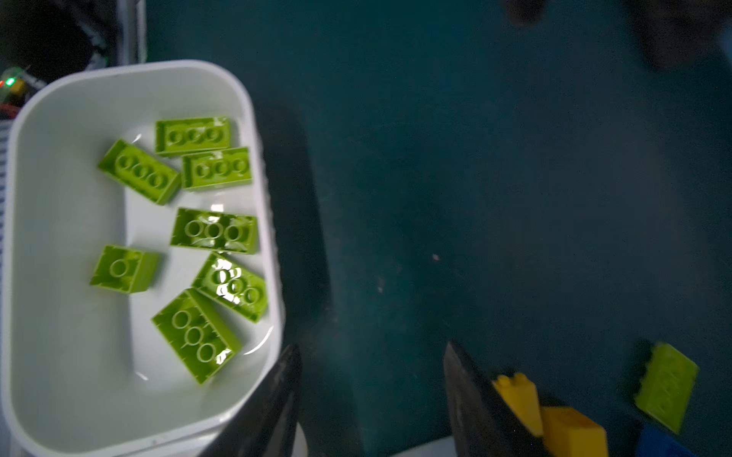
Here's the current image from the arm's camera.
Trimming the picture from its right side, which would disappear sooner: the yellow lego located at (575, 437) or the lime-green lego located at (202, 340)? the yellow lego
If a scanner bar swept this photo starting at its right side, which would it pass over sooner, the yellow lego located at (575, 437) or the lime-green lego located at (202, 340)? the yellow lego
